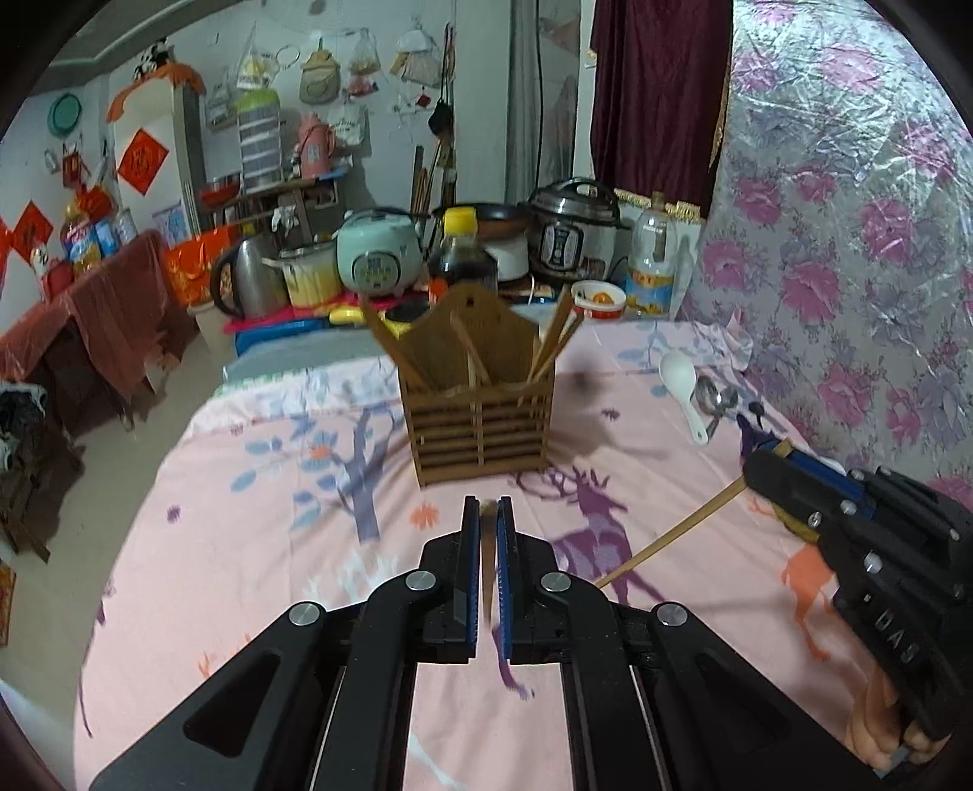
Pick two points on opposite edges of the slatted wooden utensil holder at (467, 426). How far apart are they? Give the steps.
Actual size: about 20.1 cm
Opposite edges: (464, 284), (490, 475)
Size in pixels = sqrt((490 - 464)^2 + (475 - 284)^2) = 193 px
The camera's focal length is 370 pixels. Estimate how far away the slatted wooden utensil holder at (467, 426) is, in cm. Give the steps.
Depth = focal length * actual size / size in pixels = 370 * 20.1 / 193 = 38.5 cm
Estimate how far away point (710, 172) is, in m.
0.521
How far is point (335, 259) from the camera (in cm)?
82.4
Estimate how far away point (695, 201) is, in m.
0.569
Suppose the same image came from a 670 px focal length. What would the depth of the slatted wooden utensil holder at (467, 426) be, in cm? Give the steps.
Depth = focal length * actual size / size in pixels = 670 * 20.1 / 193 = 69.8 cm
